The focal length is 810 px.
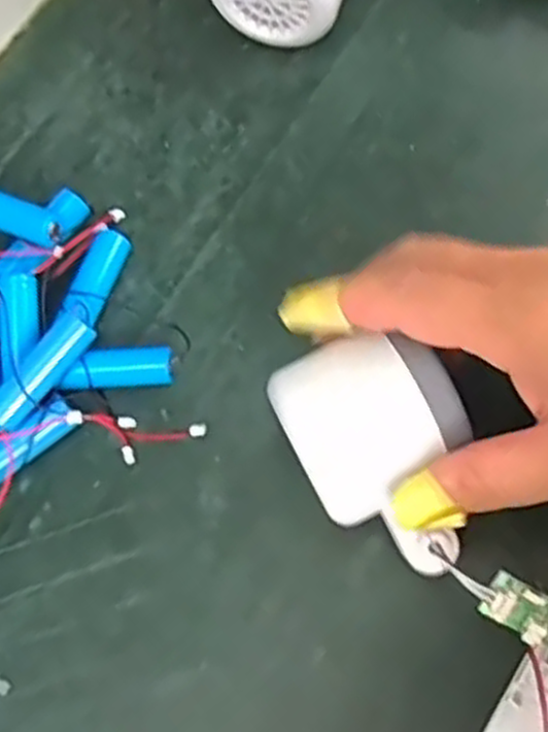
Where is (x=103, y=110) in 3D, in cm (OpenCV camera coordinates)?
(-7.7, -11.5, 37.1)

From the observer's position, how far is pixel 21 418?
30.7cm

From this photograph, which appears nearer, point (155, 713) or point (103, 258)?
point (155, 713)

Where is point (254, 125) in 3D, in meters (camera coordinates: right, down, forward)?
(-0.008, -0.107, 0.360)

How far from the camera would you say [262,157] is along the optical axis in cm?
35.5

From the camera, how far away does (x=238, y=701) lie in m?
0.28

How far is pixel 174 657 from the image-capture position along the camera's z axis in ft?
0.95

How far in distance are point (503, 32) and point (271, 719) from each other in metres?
0.30

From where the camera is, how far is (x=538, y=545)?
28.7 cm

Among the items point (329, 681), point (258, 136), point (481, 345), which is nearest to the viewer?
point (481, 345)

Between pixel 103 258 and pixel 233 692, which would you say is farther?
pixel 103 258

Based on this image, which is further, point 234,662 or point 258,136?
point 258,136

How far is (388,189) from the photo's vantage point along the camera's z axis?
0.34 meters

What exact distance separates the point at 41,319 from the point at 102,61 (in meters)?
0.13

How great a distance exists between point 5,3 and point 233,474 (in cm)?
26.0

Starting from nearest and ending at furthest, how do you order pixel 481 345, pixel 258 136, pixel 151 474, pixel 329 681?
pixel 481 345 < pixel 329 681 < pixel 151 474 < pixel 258 136

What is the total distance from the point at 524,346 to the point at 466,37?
0.649 ft

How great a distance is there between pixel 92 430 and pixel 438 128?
7.65 inches

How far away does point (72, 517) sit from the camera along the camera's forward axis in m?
0.31

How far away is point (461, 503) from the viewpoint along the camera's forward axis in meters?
0.25

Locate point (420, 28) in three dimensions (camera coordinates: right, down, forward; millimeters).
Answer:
(67, -153, 363)

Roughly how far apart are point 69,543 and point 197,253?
128 millimetres

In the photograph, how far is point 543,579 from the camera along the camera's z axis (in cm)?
28.4
